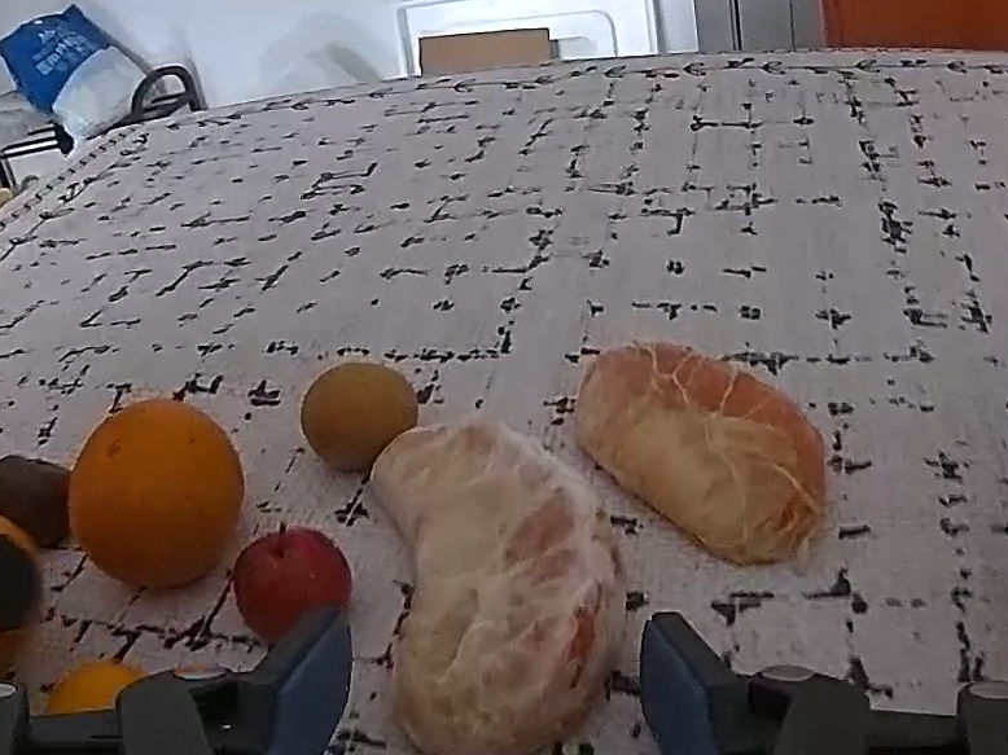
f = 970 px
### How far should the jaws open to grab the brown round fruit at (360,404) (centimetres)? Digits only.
2.7

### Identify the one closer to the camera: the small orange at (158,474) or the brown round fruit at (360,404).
small orange

